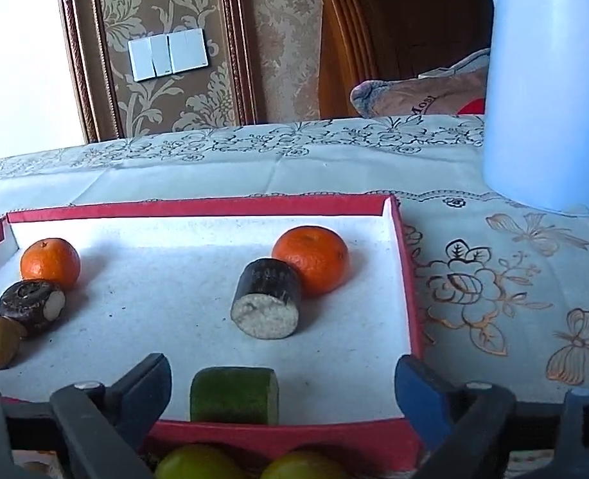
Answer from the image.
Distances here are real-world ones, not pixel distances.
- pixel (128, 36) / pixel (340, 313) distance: 0.864 m
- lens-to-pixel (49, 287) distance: 0.265 m
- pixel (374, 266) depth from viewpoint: 0.292 m
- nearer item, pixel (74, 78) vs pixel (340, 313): Pixel (340, 313)
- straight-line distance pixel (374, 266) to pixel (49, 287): 0.201 m
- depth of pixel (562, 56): 0.304 m
